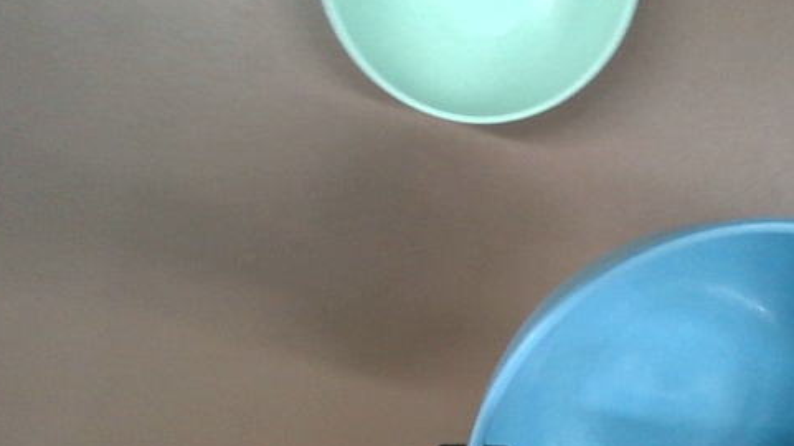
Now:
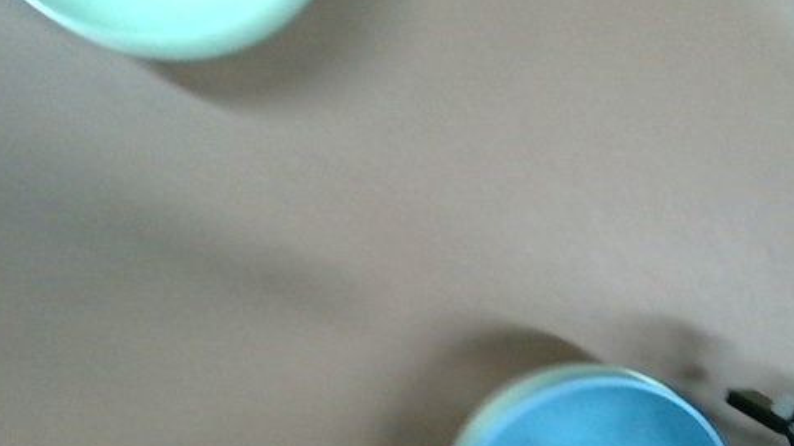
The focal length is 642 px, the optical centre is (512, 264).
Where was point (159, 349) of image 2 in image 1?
[488, 351]
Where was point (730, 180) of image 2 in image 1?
out of view
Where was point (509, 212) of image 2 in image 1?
[775, 195]
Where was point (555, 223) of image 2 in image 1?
out of view
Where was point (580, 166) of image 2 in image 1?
out of view
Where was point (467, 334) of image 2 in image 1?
hidden
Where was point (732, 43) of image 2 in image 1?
out of view
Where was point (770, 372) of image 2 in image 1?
out of view
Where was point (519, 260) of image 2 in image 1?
out of view
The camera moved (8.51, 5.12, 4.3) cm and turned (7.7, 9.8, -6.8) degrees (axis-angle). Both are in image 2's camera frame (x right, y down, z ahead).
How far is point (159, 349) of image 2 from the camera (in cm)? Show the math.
Match in image 1: (488, 351)
Lens distortion: small
Corrected for the turn = (488, 351) rotated by (-7.7, -9.8, 6.8) degrees = (358, 434)
Parallax in x = 358 - 159 = 199 px
Pixels from centre = 358 - 512 = -154 px
Depth = (focal length · move right - pixels from centre · move ahead) / parallax = (642 · 8.51 - (-154) · 4.3) / 199 = (5463.42 - (-662.2)) / 199 = 6125.62 / 199 = 30.8 cm
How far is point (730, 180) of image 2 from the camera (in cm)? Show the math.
Match in image 1: out of view, so can't triangulate
Depth ≈ 35.0 cm
